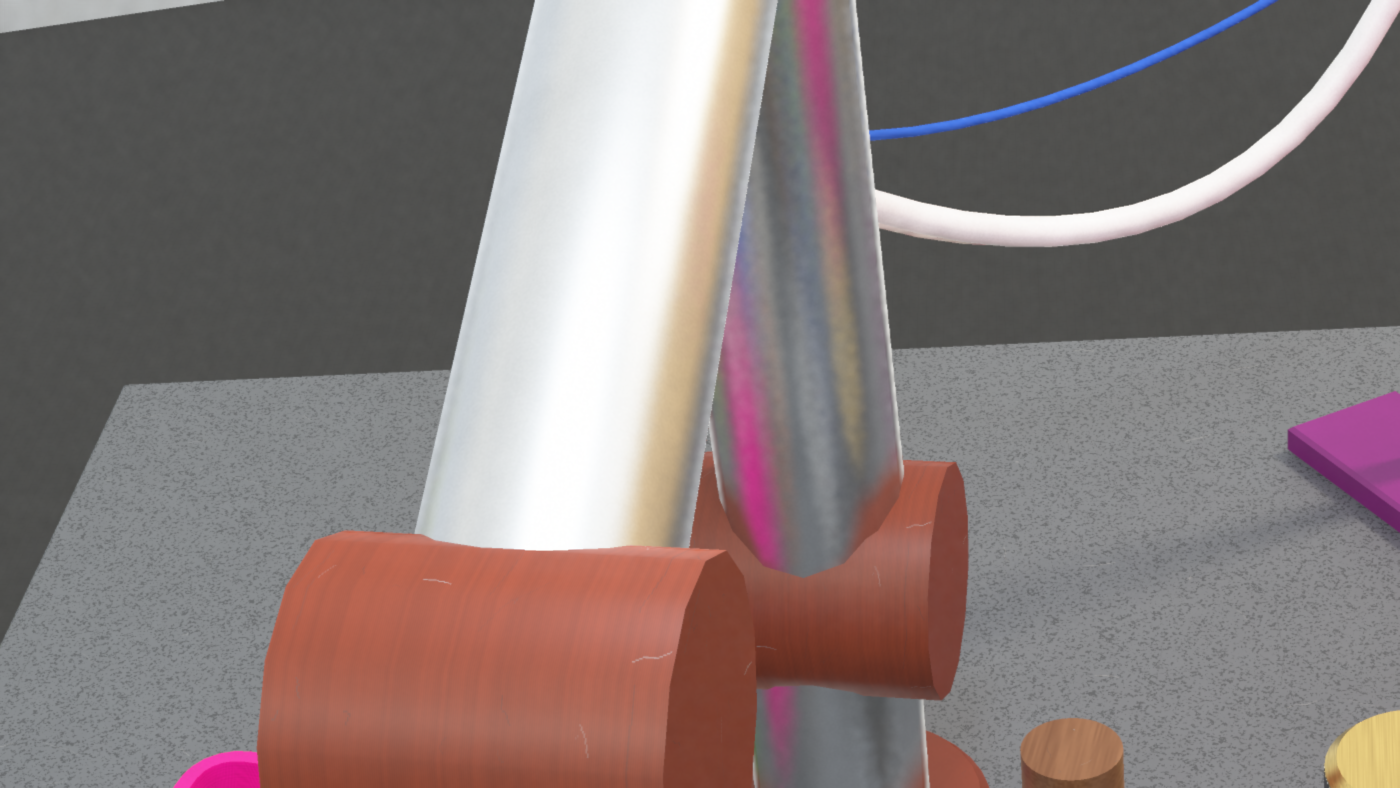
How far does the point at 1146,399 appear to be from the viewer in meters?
1.489

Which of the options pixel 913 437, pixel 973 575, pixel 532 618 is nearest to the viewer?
pixel 532 618

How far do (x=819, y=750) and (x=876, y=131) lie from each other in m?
0.244

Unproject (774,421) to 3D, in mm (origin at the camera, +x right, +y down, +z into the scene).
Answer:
(26, 10, 1042)

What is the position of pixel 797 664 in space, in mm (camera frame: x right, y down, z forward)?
(36, 100, 1098)

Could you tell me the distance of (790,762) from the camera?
1.135 metres

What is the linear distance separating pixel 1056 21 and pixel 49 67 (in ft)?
3.939

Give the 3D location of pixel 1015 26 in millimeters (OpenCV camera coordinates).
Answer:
(361, -420, 3413)

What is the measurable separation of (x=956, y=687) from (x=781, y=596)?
232mm

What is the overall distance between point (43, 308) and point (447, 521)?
7.871 feet

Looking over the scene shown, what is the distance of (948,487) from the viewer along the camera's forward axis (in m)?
1.105

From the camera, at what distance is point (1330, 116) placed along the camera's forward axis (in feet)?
10.280

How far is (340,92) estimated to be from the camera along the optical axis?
343.4 centimetres

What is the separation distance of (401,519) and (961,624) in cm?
39.9

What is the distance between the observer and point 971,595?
4.447ft

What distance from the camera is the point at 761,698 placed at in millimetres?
1131

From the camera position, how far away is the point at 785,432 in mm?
1044

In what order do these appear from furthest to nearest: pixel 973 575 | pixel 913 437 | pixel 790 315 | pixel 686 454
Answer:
pixel 913 437 > pixel 973 575 > pixel 790 315 > pixel 686 454

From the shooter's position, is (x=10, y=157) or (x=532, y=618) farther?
(x=10, y=157)

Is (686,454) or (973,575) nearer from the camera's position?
(686,454)

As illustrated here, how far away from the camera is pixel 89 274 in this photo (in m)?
3.092

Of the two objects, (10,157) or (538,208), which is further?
(10,157)

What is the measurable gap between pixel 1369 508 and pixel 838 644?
395mm
